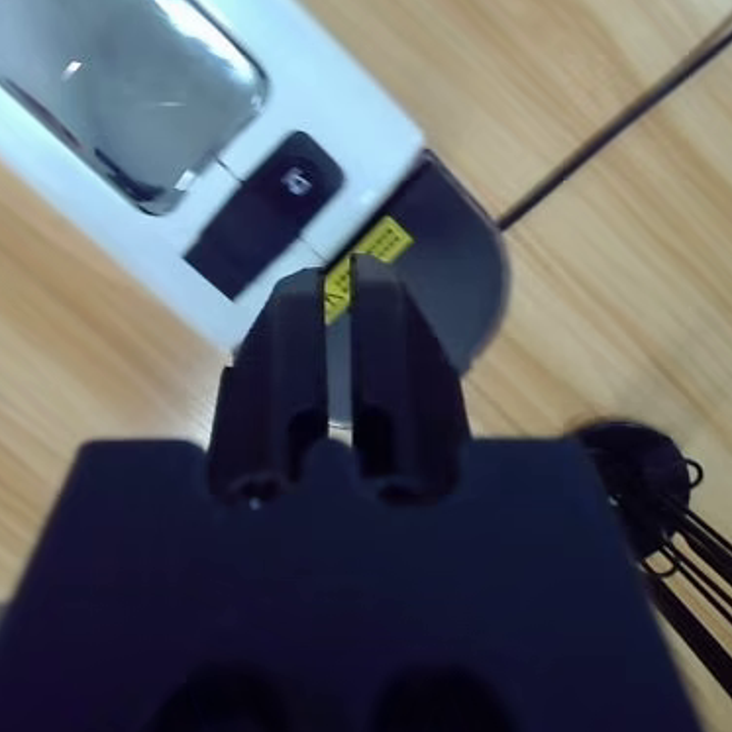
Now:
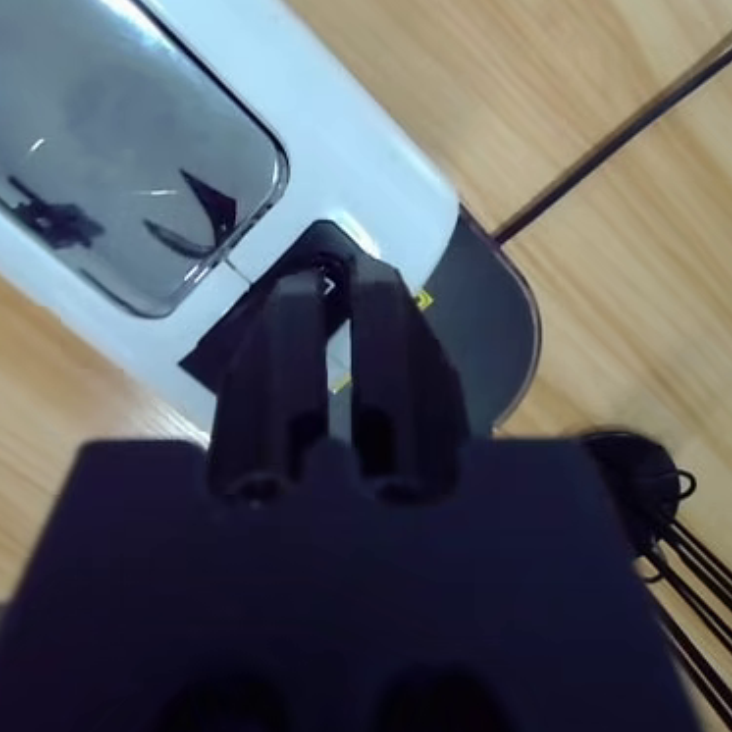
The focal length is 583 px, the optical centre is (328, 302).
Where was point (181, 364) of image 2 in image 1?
[184, 257]
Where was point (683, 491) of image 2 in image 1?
[693, 481]
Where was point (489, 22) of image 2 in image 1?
[481, 33]
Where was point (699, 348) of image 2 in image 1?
[700, 338]
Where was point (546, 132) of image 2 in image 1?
[538, 131]
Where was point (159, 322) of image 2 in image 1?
[167, 223]
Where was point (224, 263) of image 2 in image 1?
[218, 165]
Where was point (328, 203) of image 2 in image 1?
[304, 120]
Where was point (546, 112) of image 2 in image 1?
[537, 113]
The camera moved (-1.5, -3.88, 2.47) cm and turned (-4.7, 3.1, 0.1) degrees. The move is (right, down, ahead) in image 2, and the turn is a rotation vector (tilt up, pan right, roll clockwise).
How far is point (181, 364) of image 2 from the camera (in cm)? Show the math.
In image 1: (184, 257)
Lens distortion: small
Corrected for the turn = (184, 257) rotated by (4.7, -3.1, -0.1) degrees = (148, 208)
Disparity in y = 208 - 364 = -156 px
Pixels from centre = 208 - 302 = -94 px
Depth = (focal length * move down - pixels from centre * move ahead) / disparity = (583 * (-3.88) - (-94) * 2.47) / (-156) = (-2262.04 - (-232.18)) / (-156) = -2029.86 / (-156) = 13.0 cm
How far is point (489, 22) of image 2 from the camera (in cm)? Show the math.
In image 1: (481, 33)
Lens distortion: small
Corrected for the turn = (481, 33) rotated by (4.7, -3.1, -0.1) degrees = (453, -24)
Disparity in y = -24 - 22 = -46 px
Pixels from centre = -24 - 302 = -326 px
Depth = (focal length * move down - pixels from centre * move ahead) / disparity = (583 * (-3.88) - (-326) * 2.47) / (-46) = (-2262.04 - (-805.22)) / (-46) = -1456.82 / (-46) = 31.7 cm
